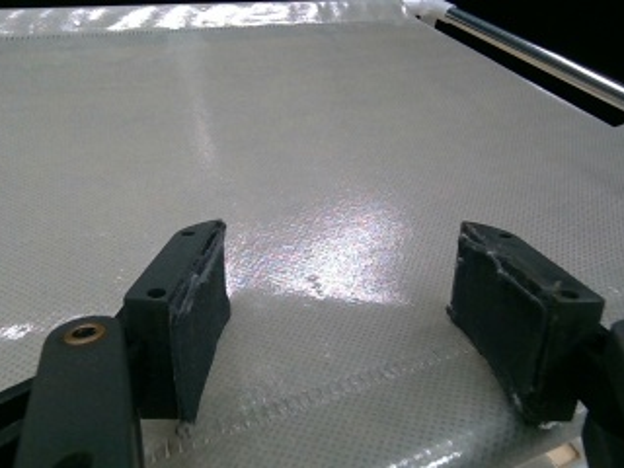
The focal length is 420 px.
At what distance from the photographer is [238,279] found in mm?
135

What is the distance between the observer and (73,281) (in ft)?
0.426

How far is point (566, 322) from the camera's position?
7.2 centimetres

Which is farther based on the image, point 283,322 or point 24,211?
point 24,211

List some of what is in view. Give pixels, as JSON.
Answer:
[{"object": "frame bar", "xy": [597, 82]}]

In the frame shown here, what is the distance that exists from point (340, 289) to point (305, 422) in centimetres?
5.1

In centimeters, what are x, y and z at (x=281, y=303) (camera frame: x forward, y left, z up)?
(12.3, 0.9, -2.0)

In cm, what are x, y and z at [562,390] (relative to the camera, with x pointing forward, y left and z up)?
(7.7, -4.6, -2.9)

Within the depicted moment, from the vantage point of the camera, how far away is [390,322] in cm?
11.7

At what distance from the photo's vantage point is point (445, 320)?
118mm

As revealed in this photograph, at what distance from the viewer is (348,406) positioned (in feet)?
0.298

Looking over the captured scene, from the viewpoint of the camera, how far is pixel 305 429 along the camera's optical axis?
8.7 cm

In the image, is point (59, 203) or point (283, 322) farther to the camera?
point (59, 203)

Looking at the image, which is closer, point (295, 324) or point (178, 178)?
point (295, 324)

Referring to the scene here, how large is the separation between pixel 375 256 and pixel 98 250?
99mm

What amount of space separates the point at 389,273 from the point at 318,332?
4.4 centimetres

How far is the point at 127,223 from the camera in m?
0.165
